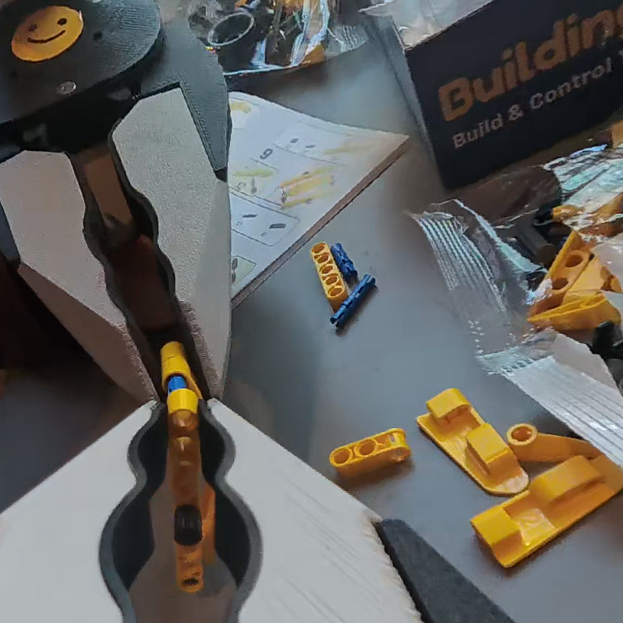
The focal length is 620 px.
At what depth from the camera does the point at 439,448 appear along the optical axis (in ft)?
0.629

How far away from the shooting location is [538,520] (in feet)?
0.529

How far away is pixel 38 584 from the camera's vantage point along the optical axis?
7.2cm

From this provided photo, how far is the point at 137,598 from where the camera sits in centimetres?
18.6

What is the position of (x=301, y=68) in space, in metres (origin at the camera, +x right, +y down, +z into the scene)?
(-0.014, -0.131, 0.411)

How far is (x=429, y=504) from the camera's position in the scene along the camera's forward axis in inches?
7.01

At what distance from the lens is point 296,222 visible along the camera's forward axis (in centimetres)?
31.5

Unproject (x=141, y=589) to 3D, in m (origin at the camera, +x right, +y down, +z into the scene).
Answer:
(-0.058, 0.095, 0.189)

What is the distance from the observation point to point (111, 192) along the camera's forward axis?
0.224 meters

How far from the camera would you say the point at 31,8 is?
22.8cm

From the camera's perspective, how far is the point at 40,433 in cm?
28.2
